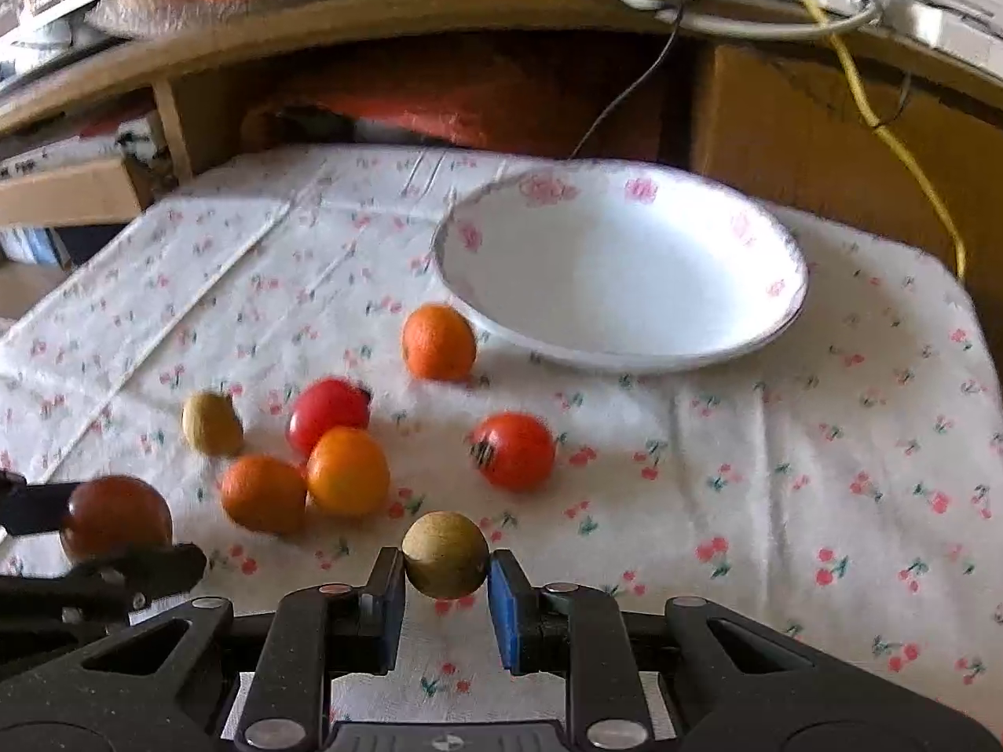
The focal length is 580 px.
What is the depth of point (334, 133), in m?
0.449
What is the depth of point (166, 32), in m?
0.323
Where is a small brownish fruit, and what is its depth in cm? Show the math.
Position in the image: (446, 554)
Edges: (444, 512), (444, 600)
Span in the image = 600 - 512 = 88 px
Actual span ≈ 2.3 cm
Distance from the camera = focal length · actual span / span in the image = 580 · 2.3 / 88 = 15.2 cm
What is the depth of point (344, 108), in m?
0.412
